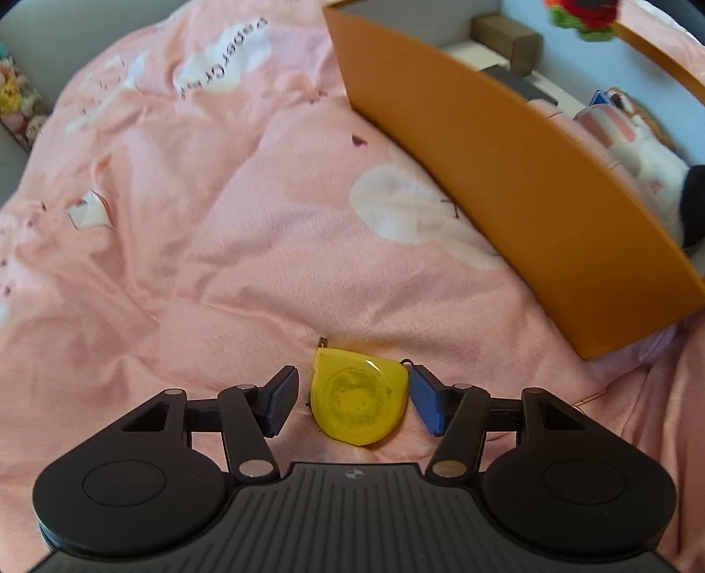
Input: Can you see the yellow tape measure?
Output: yes
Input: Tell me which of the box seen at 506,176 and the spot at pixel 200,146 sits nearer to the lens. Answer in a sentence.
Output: Pretty sure it's the box seen at 506,176.
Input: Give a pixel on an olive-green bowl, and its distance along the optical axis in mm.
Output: The camera can't see the olive-green bowl from here.
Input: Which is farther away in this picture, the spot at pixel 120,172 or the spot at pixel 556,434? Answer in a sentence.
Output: That would be the spot at pixel 120,172.
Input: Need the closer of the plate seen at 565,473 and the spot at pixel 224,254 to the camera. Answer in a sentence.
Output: I can't answer that: there isn't a plate in the photo.
